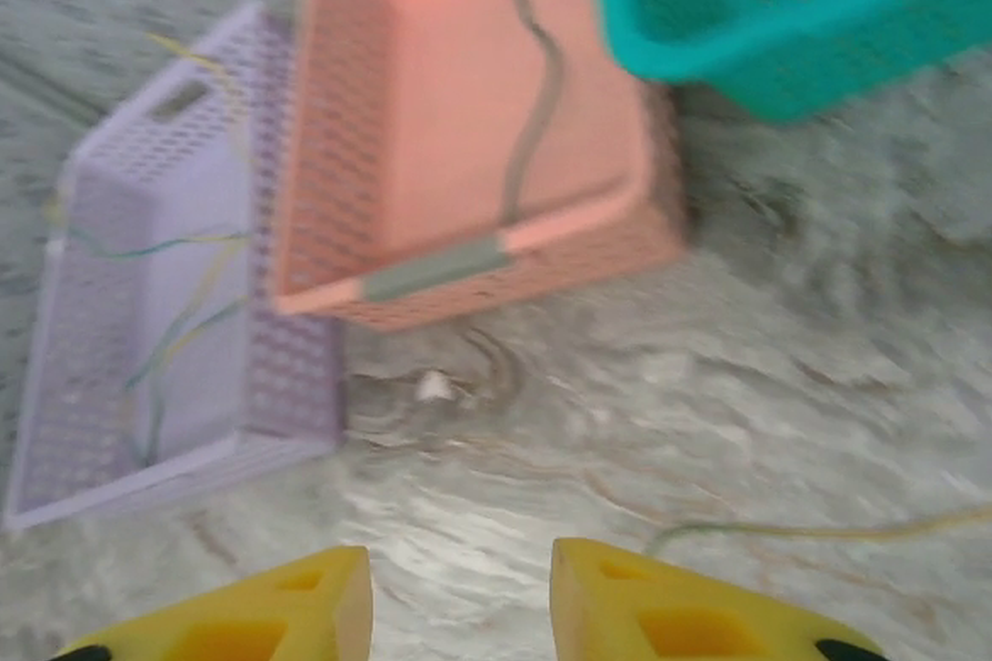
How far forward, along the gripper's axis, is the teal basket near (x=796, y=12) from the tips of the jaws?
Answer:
15.6 centimeters in the pointing direction.
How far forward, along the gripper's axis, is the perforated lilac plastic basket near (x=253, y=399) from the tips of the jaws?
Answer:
23.3 centimeters in the pointing direction.
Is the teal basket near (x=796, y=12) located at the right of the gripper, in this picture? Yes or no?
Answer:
yes
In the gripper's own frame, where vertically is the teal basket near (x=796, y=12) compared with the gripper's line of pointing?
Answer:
About 7.2 centimeters up.
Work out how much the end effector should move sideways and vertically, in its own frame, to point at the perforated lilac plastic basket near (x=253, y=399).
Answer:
Shift 10.7 centimeters left and 11.5 centimeters down.
